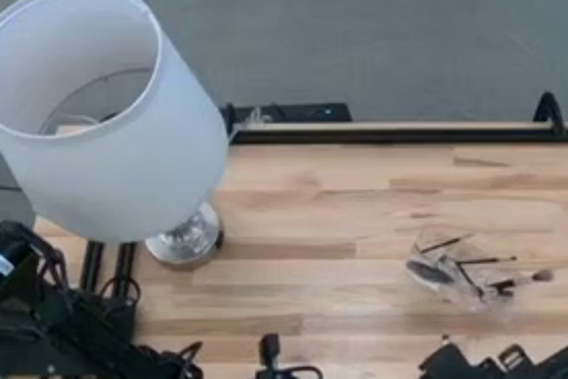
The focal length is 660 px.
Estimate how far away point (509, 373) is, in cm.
82.9
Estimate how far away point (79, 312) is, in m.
0.697
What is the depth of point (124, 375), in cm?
76.9
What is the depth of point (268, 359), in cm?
85.8
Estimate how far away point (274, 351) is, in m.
0.861
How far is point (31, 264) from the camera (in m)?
0.712
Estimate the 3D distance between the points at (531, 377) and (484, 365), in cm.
20.3
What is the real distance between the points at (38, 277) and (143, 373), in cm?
16.4
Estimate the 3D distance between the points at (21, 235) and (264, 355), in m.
0.327
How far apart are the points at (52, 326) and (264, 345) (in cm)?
27.1
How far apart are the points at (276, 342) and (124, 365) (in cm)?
19.1
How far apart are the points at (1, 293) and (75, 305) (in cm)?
8.1
